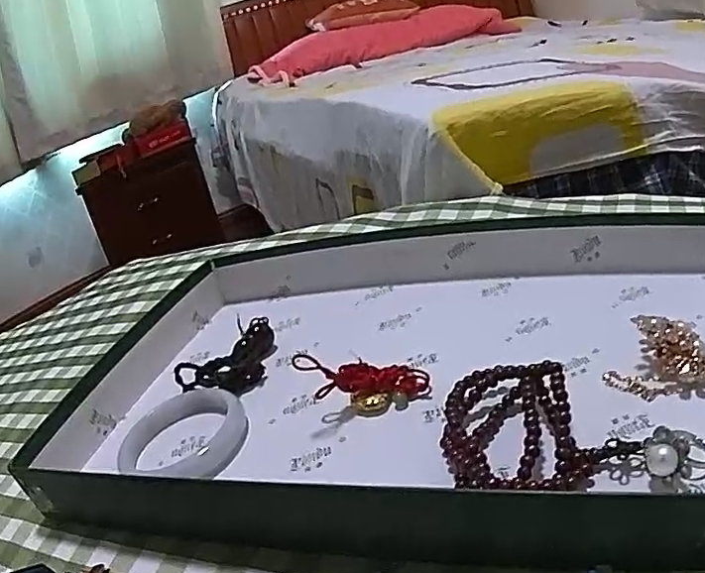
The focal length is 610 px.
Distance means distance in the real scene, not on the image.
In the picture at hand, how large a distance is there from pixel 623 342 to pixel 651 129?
1.343ft

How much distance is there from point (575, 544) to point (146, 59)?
2.545m

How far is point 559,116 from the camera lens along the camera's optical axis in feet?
1.830

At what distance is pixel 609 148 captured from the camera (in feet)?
1.875

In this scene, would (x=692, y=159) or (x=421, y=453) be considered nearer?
(x=421, y=453)

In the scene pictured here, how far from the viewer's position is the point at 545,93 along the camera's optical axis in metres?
0.566

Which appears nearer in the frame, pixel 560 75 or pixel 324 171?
pixel 560 75

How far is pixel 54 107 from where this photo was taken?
2.173 meters

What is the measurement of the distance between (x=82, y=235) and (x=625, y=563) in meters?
2.674

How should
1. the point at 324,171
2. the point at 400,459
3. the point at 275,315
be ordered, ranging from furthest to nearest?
the point at 324,171, the point at 275,315, the point at 400,459

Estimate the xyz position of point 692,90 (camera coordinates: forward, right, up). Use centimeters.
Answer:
(59.3, 36.2, 24.6)

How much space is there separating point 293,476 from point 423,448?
5.5 centimetres

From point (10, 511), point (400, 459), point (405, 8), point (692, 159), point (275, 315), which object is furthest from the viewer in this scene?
point (405, 8)

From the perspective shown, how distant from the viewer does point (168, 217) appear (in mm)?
2223

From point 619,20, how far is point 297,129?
1.722m

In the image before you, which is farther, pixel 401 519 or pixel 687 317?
pixel 687 317

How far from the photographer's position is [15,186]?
2.313 m

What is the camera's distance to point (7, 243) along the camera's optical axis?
7.792 ft

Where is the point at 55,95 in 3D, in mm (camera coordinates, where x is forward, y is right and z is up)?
(2165, -1211, 824)

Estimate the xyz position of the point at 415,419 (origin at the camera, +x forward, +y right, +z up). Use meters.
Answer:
(0.252, 0.027, -0.056)

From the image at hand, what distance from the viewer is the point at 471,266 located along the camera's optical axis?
1.174 ft

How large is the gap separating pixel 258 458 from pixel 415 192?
1.240 feet

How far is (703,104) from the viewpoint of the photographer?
596 mm
